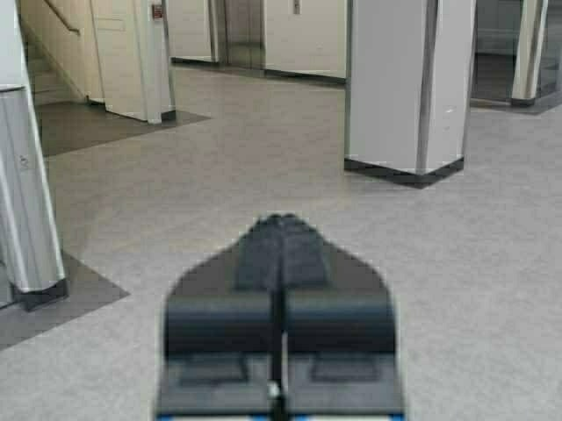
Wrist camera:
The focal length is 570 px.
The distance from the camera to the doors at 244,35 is 805 cm.
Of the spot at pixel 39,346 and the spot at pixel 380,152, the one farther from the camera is the spot at pixel 380,152.
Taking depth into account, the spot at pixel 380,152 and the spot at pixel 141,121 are 261 cm apart.
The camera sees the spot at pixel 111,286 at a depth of 248 cm.
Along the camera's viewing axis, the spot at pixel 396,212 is 322 cm out.
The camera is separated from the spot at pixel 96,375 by 192 cm.
